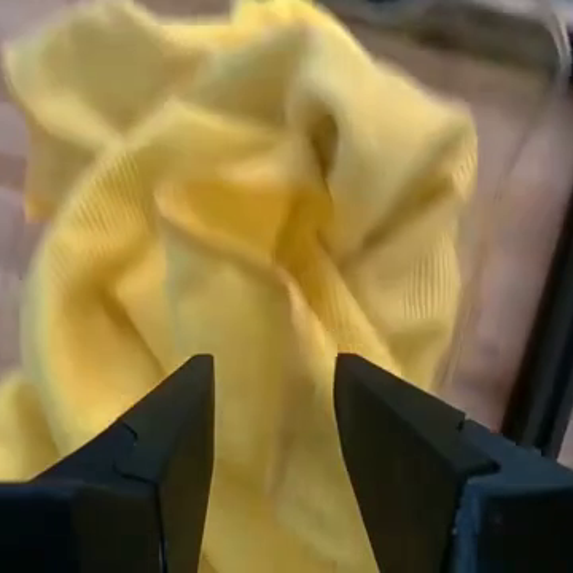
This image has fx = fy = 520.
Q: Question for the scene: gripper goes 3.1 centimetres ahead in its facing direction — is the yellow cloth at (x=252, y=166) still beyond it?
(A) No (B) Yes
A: B
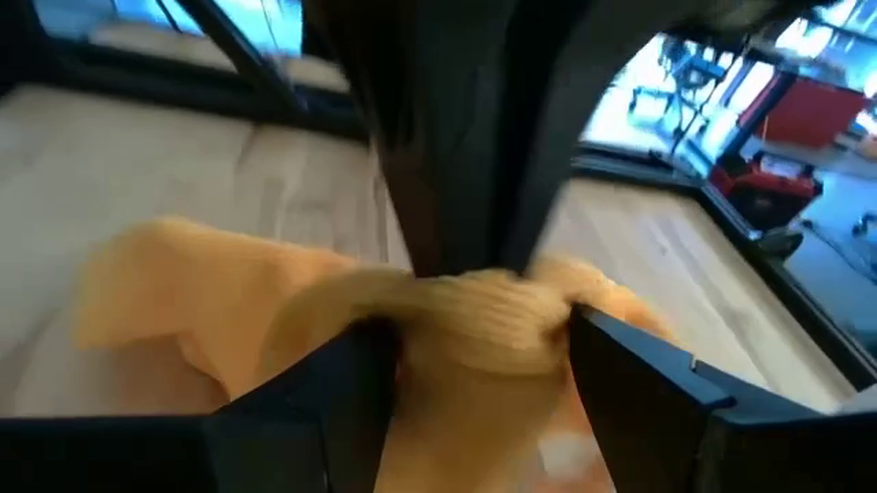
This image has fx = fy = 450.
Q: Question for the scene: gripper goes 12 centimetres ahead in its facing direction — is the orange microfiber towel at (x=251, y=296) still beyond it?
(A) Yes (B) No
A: B
